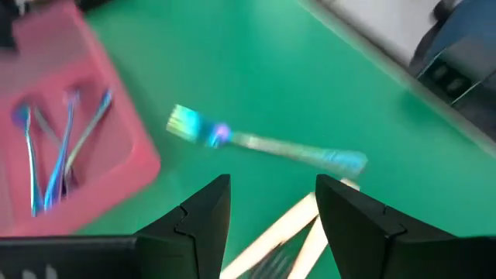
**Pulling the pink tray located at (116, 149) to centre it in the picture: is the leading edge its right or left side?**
right

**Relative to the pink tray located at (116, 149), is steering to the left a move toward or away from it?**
toward

